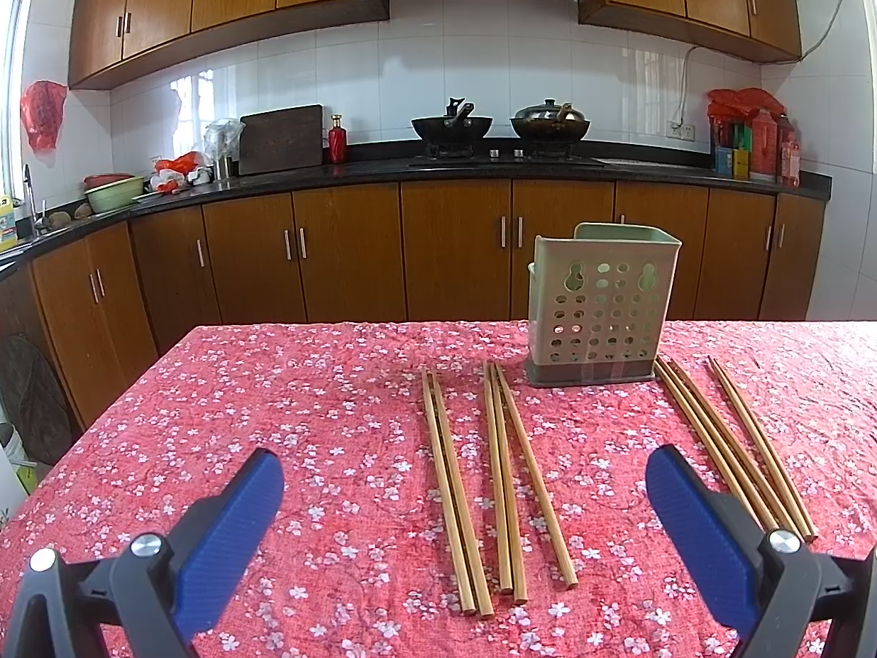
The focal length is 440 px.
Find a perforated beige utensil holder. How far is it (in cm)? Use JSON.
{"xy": [597, 286], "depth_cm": 37.0}
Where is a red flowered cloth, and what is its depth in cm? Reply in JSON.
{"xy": [345, 654], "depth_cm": 17.1}
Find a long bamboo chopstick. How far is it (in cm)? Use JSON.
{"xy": [526, 446], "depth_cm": 32.4}
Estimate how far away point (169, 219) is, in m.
1.363
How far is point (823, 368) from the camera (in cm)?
42.0
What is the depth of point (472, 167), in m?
1.409
